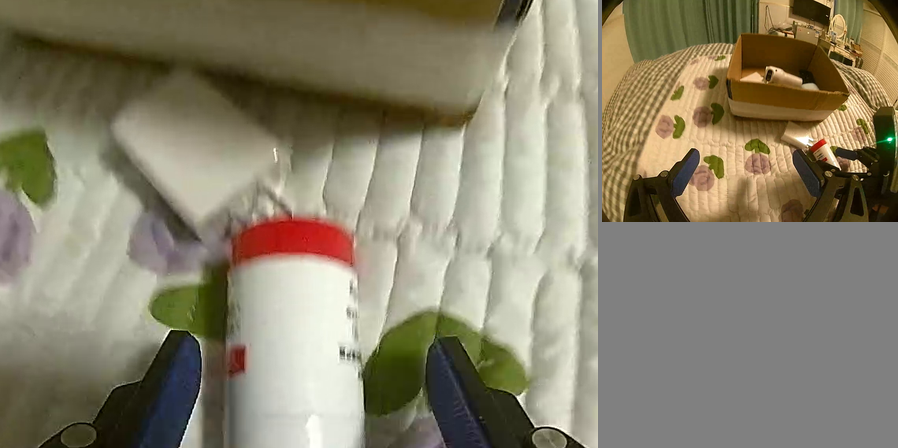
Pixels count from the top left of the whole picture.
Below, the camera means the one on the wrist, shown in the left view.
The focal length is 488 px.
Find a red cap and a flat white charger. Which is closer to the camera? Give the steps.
Red cap: at (293, 239), depth ≈ 12.6 cm
Flat white charger: at (197, 145), depth ≈ 15.4 cm
Compare the depths: 12.6 < 15.4
Closer to the camera: red cap
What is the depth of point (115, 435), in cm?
7.5
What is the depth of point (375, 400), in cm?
12.8
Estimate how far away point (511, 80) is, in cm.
16.6
